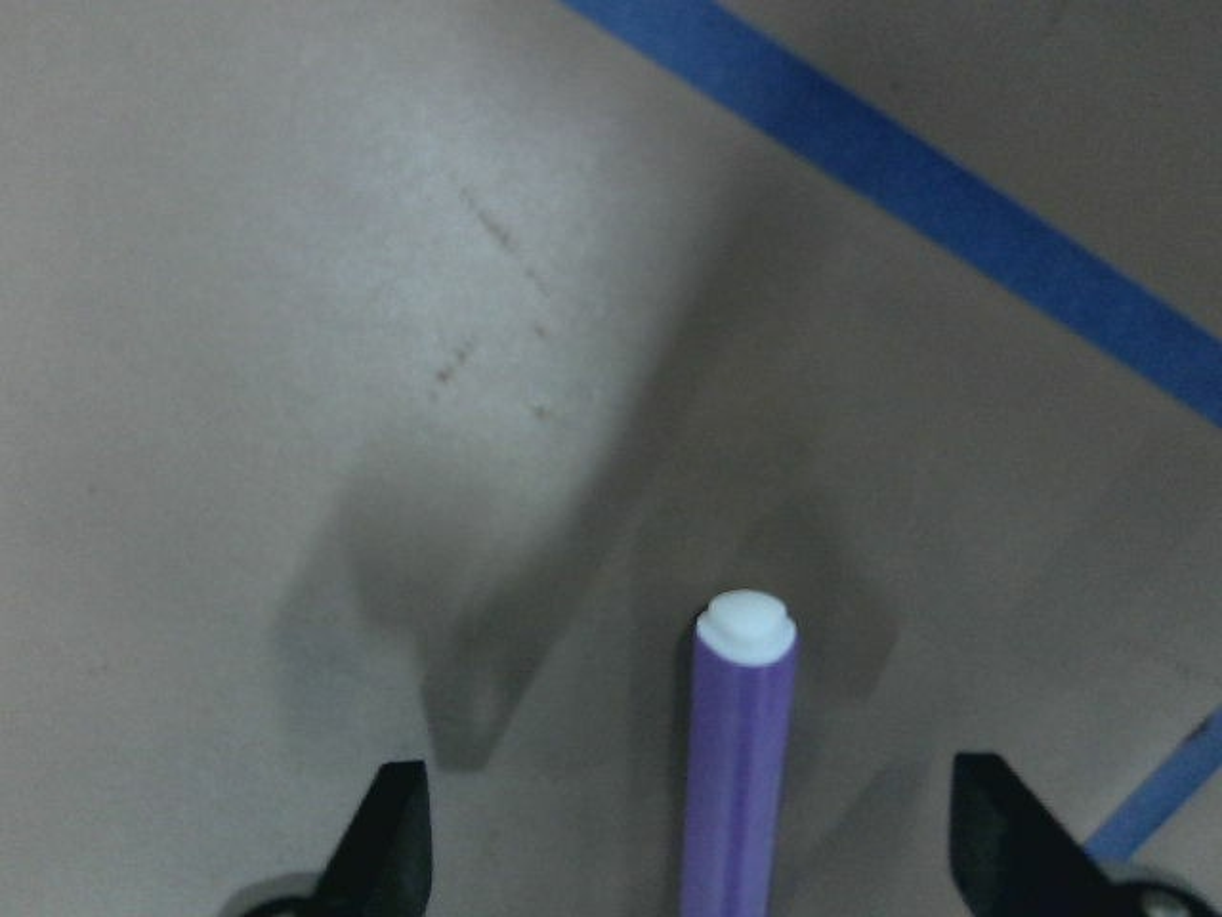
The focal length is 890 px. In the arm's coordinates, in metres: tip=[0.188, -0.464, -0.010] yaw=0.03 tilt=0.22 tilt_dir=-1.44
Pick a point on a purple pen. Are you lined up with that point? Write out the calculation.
Purple pen: pixel (745, 660)
Spot straight below the gripper: (685, 779)
Gap right in the picture ~ 0.008 m
Gap up in the picture ~ 0.034 m
Picture right, in the arm's axes = (cos(yaw), sin(yaw)) = (cos(0.03), sin(0.03)) = (1.000, 0.030)
Picture up, in the arm's axes = (-sin(yaw), cos(yaw)) = (-0.030, 1.000)
Move = gap right * picture right + gap up * picture up = 0.008 * (1.000, 0.030) + 0.034 * (-0.030, 1.000) = (0.007, 0.034) m
Goal = tip + move = (0.188, -0.464) + (0.007, 0.034) = (0.195, -0.430) m
Length of the move = sqrt(0.007**2 + 0.034**2) = 0.035 m
Lined up (within 0.02 m)? 0.035 >= 0.02, so no
